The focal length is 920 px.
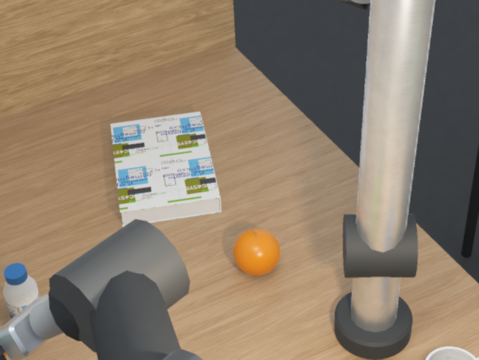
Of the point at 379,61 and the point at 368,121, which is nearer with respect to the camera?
the point at 379,61

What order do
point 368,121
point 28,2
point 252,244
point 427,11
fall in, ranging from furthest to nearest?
1. point 28,2
2. point 252,244
3. point 368,121
4. point 427,11

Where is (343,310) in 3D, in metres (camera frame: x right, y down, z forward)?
(0.144, 0.182, 1.281)

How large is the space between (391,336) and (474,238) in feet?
4.271

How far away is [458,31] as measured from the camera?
3.373m

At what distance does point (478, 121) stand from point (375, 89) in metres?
2.094

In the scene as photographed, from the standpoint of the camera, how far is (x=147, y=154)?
1567 millimetres

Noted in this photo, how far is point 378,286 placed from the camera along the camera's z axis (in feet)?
3.909

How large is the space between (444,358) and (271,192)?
1.567 feet

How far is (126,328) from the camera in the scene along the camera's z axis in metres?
0.872

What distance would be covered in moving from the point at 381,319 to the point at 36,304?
460 millimetres

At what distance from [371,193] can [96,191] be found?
24.08 inches

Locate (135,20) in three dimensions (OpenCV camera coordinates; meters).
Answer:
(-0.197, -0.301, 1.738)

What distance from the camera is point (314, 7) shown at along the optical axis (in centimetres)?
355.0

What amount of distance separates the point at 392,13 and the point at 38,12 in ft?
2.962

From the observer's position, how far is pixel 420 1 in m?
0.882

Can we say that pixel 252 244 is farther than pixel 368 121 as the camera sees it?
Yes

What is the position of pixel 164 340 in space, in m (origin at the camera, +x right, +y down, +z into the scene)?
(-0.071, 0.150, 0.862)

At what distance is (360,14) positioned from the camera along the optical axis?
349.3cm

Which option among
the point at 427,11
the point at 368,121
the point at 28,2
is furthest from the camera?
the point at 28,2

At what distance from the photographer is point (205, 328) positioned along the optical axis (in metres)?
1.313

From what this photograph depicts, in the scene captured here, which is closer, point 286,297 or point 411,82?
point 411,82

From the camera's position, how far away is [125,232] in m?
0.995
